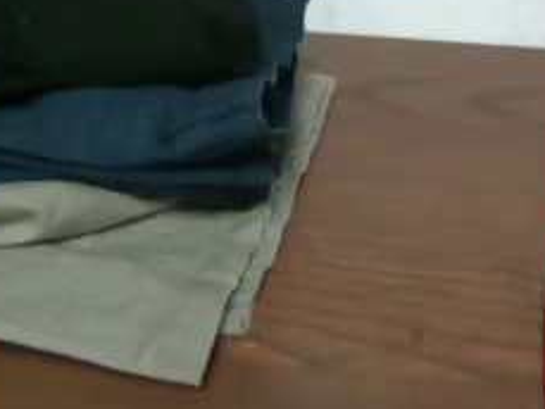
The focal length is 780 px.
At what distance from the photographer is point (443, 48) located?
1.899 ft

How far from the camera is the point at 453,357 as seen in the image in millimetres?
322

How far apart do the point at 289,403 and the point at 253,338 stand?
0.124ft

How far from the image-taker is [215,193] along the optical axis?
37.3 centimetres

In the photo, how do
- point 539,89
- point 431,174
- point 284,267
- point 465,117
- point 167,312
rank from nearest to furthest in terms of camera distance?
point 167,312 → point 284,267 → point 431,174 → point 465,117 → point 539,89

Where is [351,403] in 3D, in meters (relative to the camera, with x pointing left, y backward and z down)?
(-0.031, -0.305, 0.078)

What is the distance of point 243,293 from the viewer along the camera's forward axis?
35.4 centimetres

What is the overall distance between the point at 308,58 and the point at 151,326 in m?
0.297

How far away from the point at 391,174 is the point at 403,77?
128mm

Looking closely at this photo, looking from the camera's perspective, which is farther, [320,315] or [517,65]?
[517,65]

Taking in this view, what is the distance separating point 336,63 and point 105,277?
10.99 inches

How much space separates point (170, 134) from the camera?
0.353m

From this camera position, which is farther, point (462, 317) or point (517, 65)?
point (517, 65)

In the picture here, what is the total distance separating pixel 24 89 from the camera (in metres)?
0.369

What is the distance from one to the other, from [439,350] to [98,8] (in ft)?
0.736

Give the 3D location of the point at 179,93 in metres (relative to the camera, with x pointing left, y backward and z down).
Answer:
(0.044, -0.378, -0.054)

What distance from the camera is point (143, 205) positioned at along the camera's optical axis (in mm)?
379

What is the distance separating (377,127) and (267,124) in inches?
6.23

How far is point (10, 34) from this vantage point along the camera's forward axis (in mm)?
368

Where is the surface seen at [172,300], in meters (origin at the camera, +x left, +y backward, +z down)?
(0.041, -0.336, 0.040)

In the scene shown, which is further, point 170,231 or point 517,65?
point 517,65

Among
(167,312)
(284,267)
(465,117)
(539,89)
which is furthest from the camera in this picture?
(539,89)

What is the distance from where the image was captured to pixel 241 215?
0.394 metres
